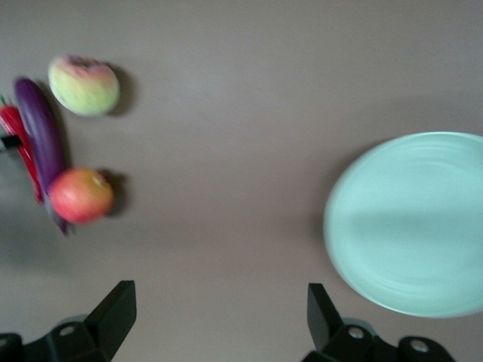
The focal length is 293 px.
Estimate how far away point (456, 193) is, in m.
0.34
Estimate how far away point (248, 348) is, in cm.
45.6
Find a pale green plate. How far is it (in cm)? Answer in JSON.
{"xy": [411, 223], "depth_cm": 35.4}
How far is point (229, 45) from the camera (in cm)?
36.6
